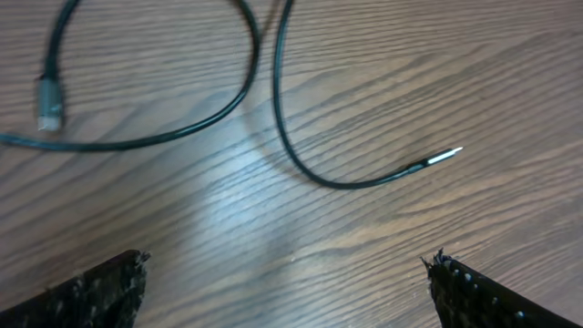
Of the surface at <118, 137> and the surface at <427, 258>, which has the smaller depth? Use a full sentence. Answer: Of the surface at <118, 137> and the surface at <427, 258>, nearest the camera position is the surface at <118, 137>.
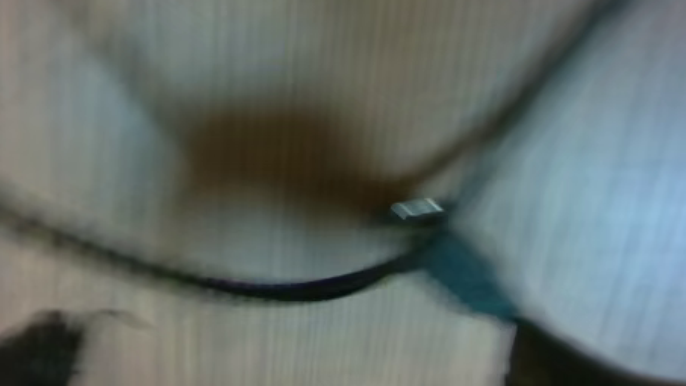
Of the surface at <447, 32> and the surface at <190, 342>, which has the smaller depth? Use a full sentence. Answer: Of the surface at <447, 32> and the surface at <190, 342>, nearest the camera position is the surface at <447, 32>.
